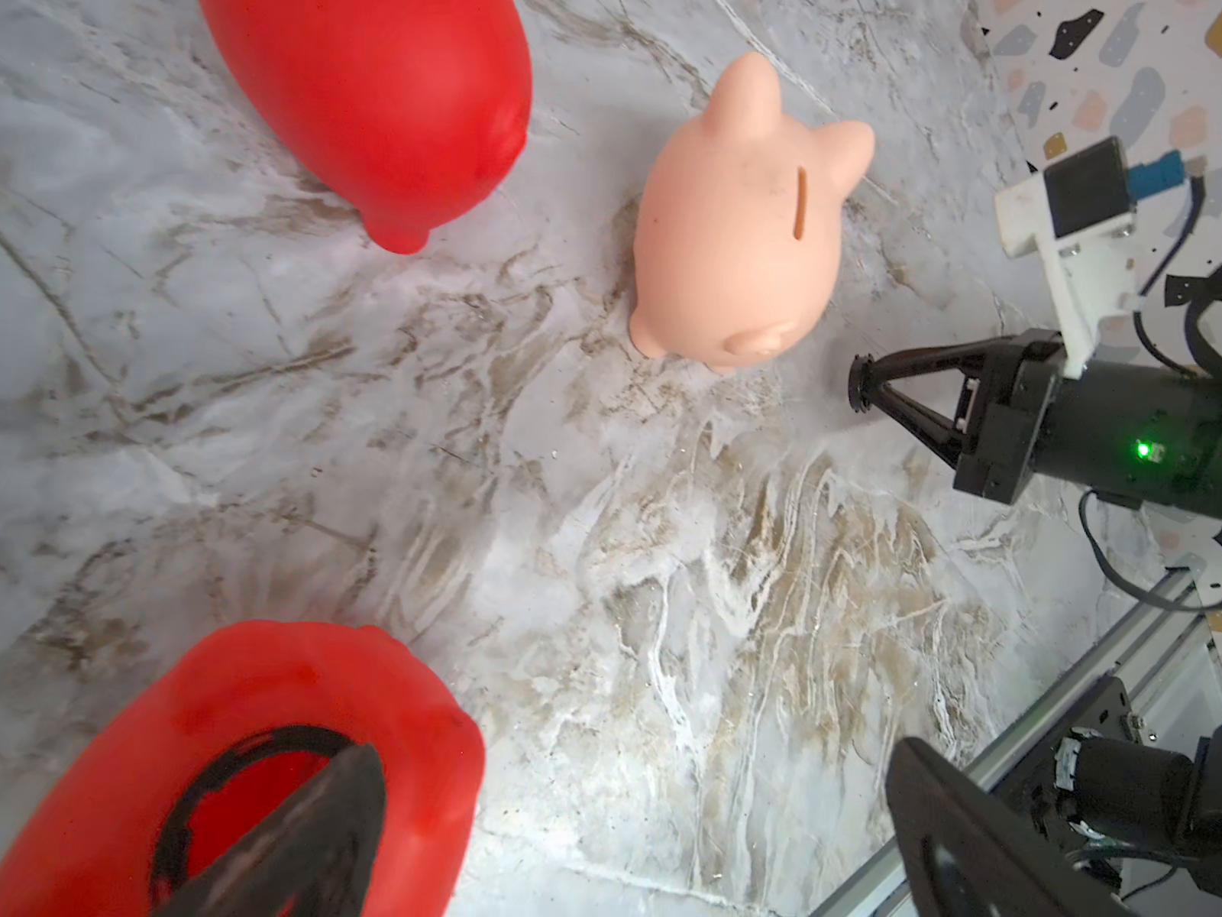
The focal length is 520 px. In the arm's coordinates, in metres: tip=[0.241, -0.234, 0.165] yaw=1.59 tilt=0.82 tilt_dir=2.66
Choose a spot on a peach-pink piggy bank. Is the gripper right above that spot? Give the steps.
Peach-pink piggy bank: at (751, 179)
Going straight down, the gripper lands at: (481, 674)
Error right in the image ≈ 0.080 m
Error up in the image ≈ 0.191 m
Image right, in the arm's axes = (cos(yaw), sin(yaw)) = (cos(1.59), sin(1.59)) = (-0.019, 1.000)
Image up, in the arm's axes = (-sin(yaw), cos(yaw)) = (-1.000, -0.019)
Move = error right · image right + error up · image up = 0.080 · (-0.019, 1.000) + 0.191 · (-1.000, -0.019) = (-0.193, 0.076) m
New position = tip + move = (0.241, -0.234) + (-0.193, 0.076) = (0.048, -0.158) m
Distance to move = √((-0.193)² + 0.076²) = 0.207 m
Lined up (within 0.02 m)? 0.207 ≥ 0.02, so no
